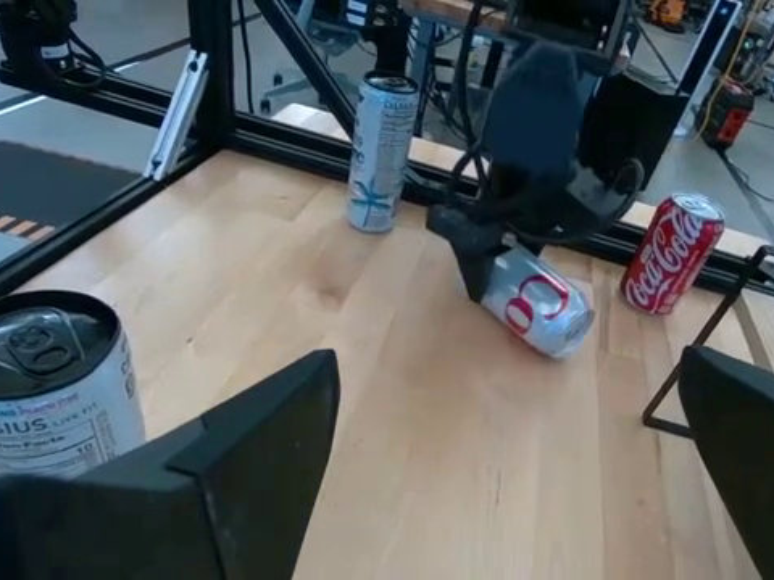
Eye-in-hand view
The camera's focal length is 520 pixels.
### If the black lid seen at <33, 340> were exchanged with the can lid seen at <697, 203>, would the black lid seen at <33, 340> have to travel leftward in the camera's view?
no

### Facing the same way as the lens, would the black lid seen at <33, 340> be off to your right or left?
left

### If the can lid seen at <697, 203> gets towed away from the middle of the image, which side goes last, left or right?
left

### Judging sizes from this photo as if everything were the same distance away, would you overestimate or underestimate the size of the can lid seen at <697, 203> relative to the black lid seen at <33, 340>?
underestimate

